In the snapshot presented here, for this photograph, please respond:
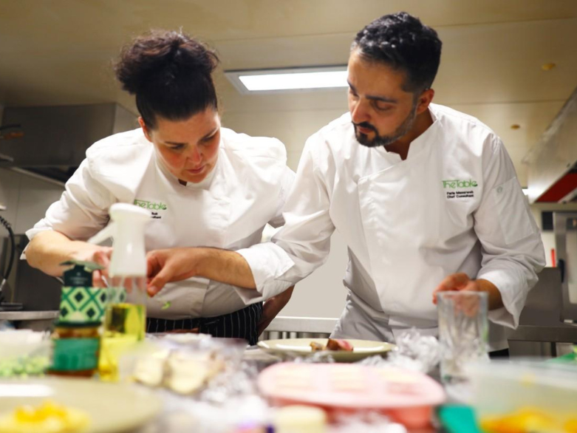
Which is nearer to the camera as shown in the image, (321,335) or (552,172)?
(321,335)

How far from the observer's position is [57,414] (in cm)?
47

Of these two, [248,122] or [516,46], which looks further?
[248,122]

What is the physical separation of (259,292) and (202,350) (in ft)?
1.94

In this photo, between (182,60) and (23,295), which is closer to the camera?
(182,60)

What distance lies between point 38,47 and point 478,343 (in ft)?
12.1

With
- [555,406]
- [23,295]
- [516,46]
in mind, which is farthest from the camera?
[23,295]

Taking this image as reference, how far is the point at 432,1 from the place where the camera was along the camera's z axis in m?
2.96

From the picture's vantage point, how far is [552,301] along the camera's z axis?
2785 millimetres

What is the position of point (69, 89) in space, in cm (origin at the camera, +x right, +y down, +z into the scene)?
(-179, -104, 432)

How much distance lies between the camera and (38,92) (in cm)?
441

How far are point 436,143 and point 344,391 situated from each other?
95 centimetres

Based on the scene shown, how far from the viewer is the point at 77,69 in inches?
155

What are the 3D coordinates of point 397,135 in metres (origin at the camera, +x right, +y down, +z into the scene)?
(0.28, -0.21, 1.35)

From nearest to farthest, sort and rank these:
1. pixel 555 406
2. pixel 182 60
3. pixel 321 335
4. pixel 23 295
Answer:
1. pixel 555 406
2. pixel 182 60
3. pixel 321 335
4. pixel 23 295

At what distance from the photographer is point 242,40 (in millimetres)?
3461

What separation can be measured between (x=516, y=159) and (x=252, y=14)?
4.27m

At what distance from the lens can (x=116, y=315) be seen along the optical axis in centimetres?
78

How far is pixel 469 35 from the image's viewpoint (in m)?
3.29

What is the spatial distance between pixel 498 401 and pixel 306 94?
4039 millimetres

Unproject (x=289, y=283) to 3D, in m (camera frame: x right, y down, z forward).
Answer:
(0.00, 0.17, 1.36)

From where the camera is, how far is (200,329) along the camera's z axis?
1411mm

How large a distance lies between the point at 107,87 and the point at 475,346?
13.1 ft
